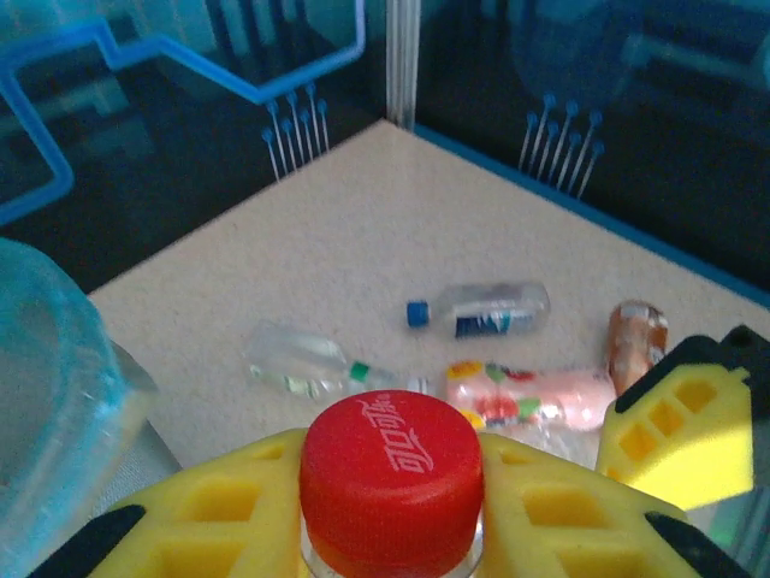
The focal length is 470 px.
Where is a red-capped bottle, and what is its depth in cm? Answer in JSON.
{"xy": [391, 478], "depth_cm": 7.1}
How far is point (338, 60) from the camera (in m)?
0.728
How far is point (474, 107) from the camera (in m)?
0.780
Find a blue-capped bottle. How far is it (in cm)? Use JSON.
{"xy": [493, 307], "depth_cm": 53.4}
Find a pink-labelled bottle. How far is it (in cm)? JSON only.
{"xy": [496, 396], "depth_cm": 45.2}
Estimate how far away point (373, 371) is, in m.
0.493
